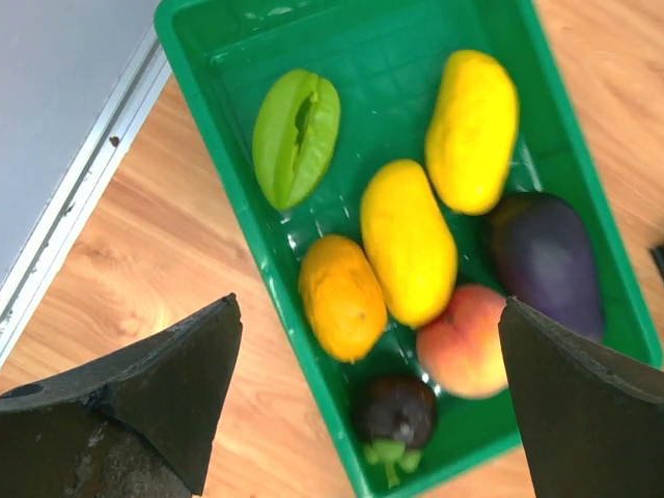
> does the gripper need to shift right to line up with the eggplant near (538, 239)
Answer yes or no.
yes
